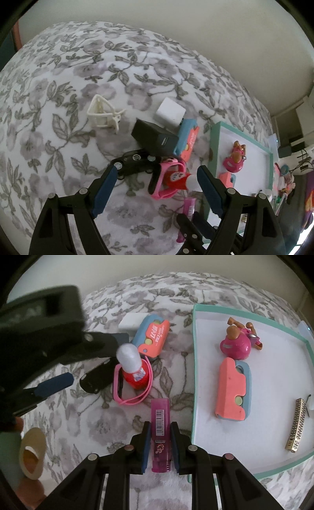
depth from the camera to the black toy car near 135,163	148 millimeters
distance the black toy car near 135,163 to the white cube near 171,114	96 millimeters
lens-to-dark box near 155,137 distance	142 millimeters
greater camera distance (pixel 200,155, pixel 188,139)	pixel 200,155
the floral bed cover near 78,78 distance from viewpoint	190 millimeters
